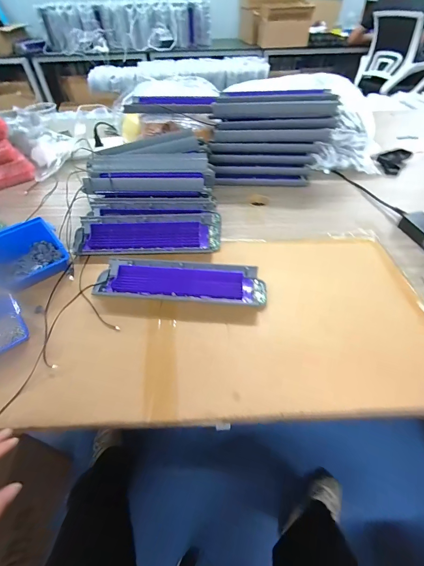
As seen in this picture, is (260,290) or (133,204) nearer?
(260,290)

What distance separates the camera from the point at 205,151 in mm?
623

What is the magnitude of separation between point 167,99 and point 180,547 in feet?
4.011

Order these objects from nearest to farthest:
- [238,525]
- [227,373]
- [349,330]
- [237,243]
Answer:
[227,373]
[349,330]
[237,243]
[238,525]

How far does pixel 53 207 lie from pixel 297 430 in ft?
4.133

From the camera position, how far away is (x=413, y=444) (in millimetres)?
992

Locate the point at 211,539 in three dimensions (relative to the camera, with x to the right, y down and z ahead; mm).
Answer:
(-1, 749, 811)

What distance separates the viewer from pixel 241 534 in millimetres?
854

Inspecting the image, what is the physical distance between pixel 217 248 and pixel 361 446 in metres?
1.078

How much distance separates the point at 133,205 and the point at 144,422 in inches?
16.96

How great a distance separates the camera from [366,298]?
478mm

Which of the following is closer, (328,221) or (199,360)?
(199,360)

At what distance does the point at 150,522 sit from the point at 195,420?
2.063 feet

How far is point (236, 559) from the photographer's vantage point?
81.8 centimetres

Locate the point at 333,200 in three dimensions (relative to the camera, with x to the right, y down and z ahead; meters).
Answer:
(0.310, -0.211, 0.695)

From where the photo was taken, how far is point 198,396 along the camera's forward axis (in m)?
0.357

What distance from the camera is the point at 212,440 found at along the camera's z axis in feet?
2.940

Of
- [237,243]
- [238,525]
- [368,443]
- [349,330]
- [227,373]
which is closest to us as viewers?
[227,373]

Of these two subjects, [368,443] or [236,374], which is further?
[368,443]

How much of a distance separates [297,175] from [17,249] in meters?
0.688

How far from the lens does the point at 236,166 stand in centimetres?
70.8

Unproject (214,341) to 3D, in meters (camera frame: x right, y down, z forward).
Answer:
(0.004, 0.088, 0.409)

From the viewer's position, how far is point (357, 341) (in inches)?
17.22
